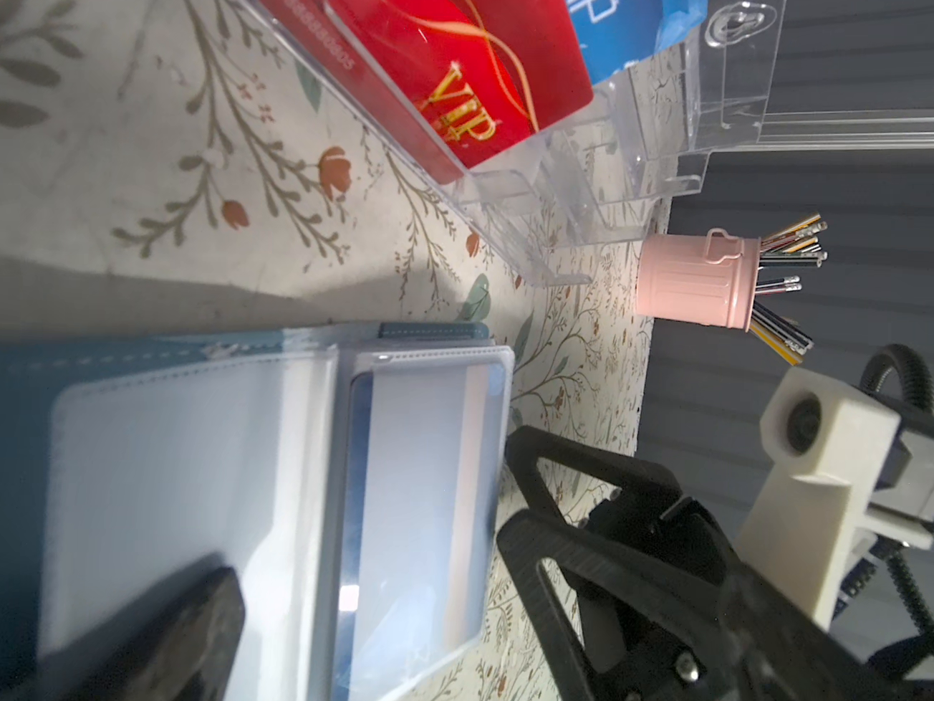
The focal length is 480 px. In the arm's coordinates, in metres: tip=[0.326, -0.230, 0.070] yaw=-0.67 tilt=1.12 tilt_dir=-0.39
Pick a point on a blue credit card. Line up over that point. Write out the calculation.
Blue credit card: at (417, 497)
Going straight down, the gripper lands at: (311, 532)
Gap right in the picture ≈ 0.027 m
Gap up in the picture ≈ -0.004 m
Picture right, in the arm's axes = (cos(yaw), sin(yaw)) = (cos(-0.67), sin(-0.67)) = (0.784, -0.621)
Picture up, in the arm's axes = (-sin(yaw), cos(yaw)) = (0.621, 0.784)
Move = gap right × picture right + gap up × picture up = 0.027 × (0.784, -0.621) + (-0.004) × (0.621, 0.784) = (0.019, -0.020) m
New position = tip + move = (0.326, -0.230) + (0.019, -0.020) = (0.345, -0.250) m
Length of the move = √(0.019² + (-0.020)²) = 0.028 m
Already lined up (within 0.02 m)? 0.028 ≥ 0.02, so no
